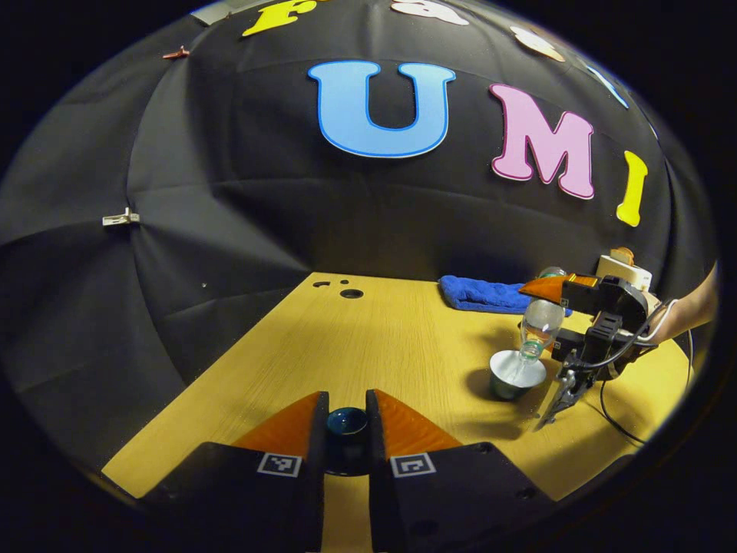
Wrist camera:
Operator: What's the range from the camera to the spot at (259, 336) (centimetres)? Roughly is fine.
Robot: Maybe 38 centimetres.
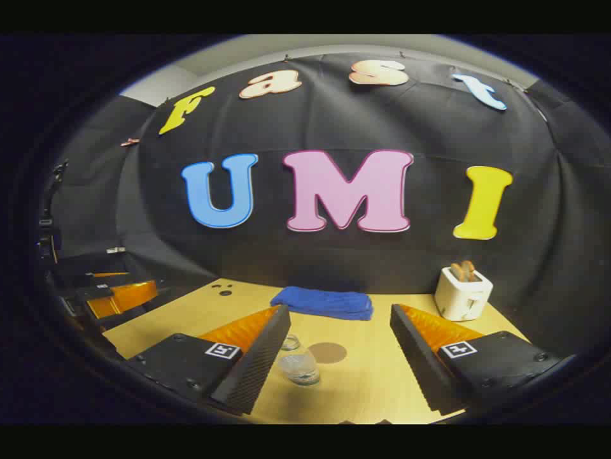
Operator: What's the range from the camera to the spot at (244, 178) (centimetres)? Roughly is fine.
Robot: Maybe 68 centimetres.
